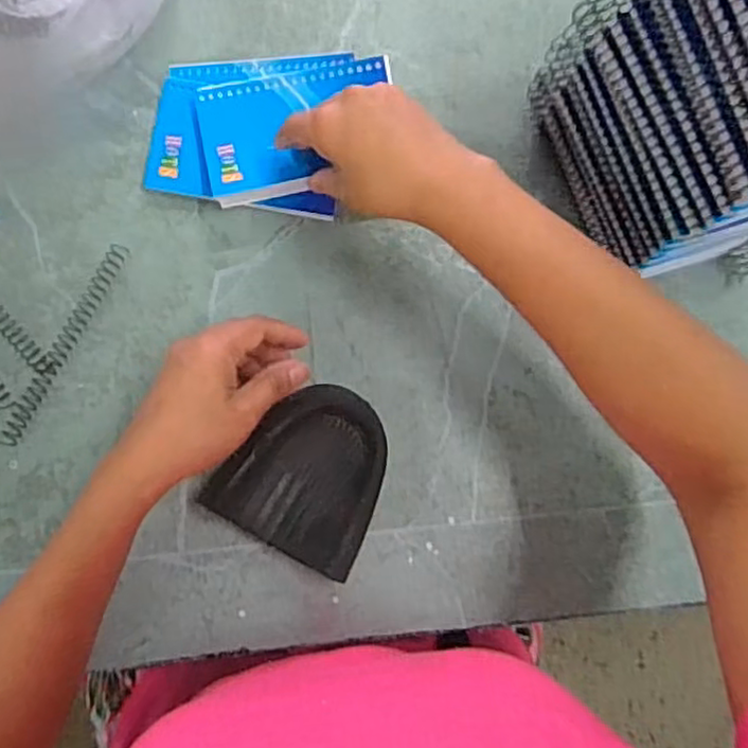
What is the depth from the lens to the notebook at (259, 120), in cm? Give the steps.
Edge pixels: (196, 118), (390, 82)
Actual size parallel to the image plane ≈ 13.2 cm
Size in the image = √((390 - 196)² + (118 - 82)²) = 197 px
Focal length ≈ 720 px
Distance from the camera = focal length · actual size / size in the image = 720 · 13.2 / 197 = 48.2 cm
